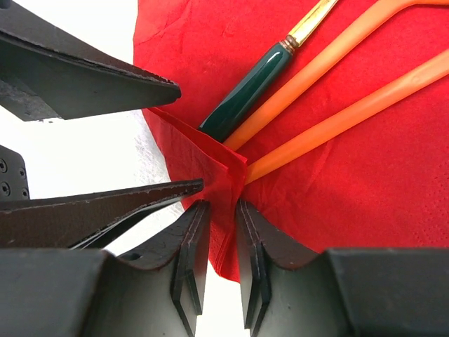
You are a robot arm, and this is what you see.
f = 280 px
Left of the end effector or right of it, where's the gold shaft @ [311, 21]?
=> Right
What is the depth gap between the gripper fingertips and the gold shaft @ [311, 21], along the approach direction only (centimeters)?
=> ~3.5 cm
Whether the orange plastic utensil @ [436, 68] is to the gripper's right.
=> Yes
